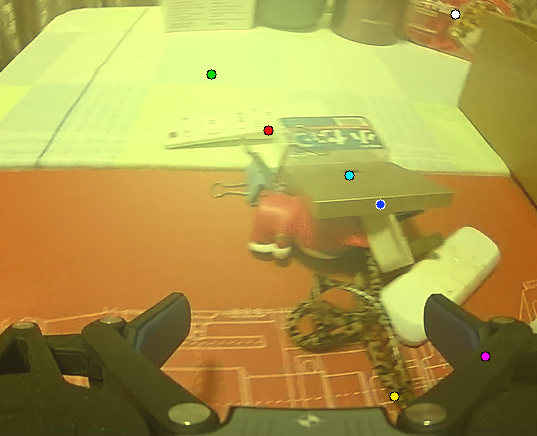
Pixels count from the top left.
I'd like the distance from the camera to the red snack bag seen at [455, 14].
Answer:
55.0 cm or so.
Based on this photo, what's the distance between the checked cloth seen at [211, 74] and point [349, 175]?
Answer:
About 25.0 cm, straight-line.
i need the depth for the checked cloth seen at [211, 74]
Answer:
Estimated at 43.2 cm.
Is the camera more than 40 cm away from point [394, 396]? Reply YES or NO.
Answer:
NO
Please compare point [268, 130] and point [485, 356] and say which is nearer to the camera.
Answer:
That's point [485, 356].
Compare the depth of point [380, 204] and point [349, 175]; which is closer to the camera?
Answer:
Point [380, 204] is closest.
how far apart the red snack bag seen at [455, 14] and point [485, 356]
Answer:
It comes to 65.1 cm.
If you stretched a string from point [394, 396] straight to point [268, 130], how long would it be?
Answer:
~22.9 cm
